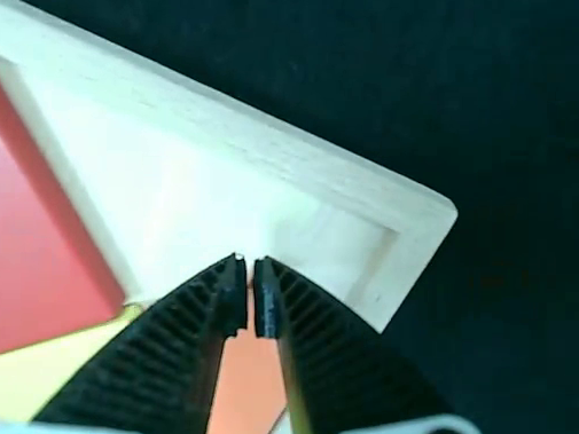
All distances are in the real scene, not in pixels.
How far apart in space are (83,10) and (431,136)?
8.2cm

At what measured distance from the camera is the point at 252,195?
13.1cm

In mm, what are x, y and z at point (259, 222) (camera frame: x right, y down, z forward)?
(-8, 1, 134)

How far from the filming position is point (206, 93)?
11.7 centimetres

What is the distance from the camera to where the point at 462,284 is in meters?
0.137

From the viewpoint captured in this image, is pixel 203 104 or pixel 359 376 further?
pixel 203 104

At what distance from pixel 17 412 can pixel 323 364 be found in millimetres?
117

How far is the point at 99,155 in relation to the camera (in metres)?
0.128

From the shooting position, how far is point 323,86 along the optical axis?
0.116 m

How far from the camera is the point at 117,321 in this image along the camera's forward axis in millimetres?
147

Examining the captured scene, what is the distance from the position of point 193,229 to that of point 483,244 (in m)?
0.074

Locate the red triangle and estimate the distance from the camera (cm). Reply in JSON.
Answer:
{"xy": [4, 212], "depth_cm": 13.1}

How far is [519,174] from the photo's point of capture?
12.4 cm

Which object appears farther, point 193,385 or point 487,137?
point 487,137

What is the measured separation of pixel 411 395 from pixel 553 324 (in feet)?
0.241

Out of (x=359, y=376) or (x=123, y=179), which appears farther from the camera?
(x=123, y=179)

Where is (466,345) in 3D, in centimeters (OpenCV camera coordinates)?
(4.9, 3.5, 14.5)

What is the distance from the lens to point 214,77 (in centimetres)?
11.7
